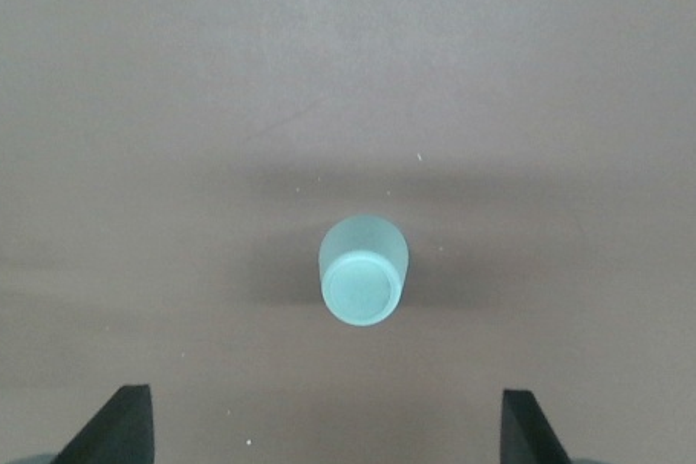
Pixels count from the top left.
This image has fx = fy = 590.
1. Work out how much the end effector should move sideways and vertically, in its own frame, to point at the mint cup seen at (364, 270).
0.008 meters right, 0.028 meters down
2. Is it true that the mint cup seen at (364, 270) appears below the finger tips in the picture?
no
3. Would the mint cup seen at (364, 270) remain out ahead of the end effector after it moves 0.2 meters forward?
yes
